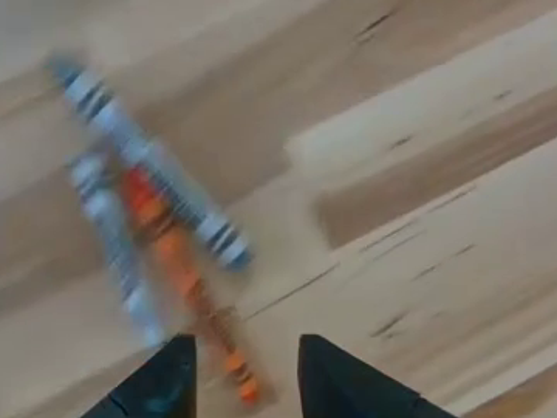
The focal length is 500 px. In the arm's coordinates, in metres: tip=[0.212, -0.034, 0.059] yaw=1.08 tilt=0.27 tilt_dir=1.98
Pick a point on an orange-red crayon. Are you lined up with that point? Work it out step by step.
Orange-red crayon: at (158, 228)
Going straight down, the gripper lands at: (202, 299)
Offset right in the image ≈ -0.015 m
Offset up in the image ≈ 0.026 m
Image right, in the arm's axes = (cos(yaw), sin(yaw)) = (cos(1.08), sin(1.08)) = (0.471, 0.882)
Image up, in the arm's axes = (-sin(yaw), cos(yaw)) = (-0.882, 0.471)
Move = offset right × image right + offset up × image up = -0.015 × (0.471, 0.882) + 0.026 × (-0.882, 0.471) = (-0.030, -0.001) m
Goal = tip + move = (0.212, -0.034) + (-0.030, -0.001) = (0.182, -0.035) m
Distance to move = √((-0.030)² + (-0.001)²) = 0.030 m
Lined up (within 0.02 m)? 0.030 ≥ 0.02, so no
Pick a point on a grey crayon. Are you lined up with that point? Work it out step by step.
Grey crayon: at (92, 99)
Going straight down, the gripper lands at: (202, 299)
Offset right in the image ≈ -0.036 m
Offset up in the image ≈ 0.068 m
Image right, in the arm's axes = (cos(yaw), sin(yaw)) = (cos(1.08), sin(1.08)) = (0.471, 0.882)
Image up, in the arm's axes = (-sin(yaw), cos(yaw)) = (-0.882, 0.471)
Move = offset right × image right + offset up × image up = -0.036 × (0.471, 0.882) + 0.068 × (-0.882, 0.471) = (-0.077, 0.000) m
Goal = tip + move = (0.212, -0.034) + (-0.077, 0.000) = (0.135, -0.034) m
Distance to move = √((-0.077)² + 0.000²) = 0.077 m
Lined up (within 0.02 m)? 0.077 ≥ 0.02, so no
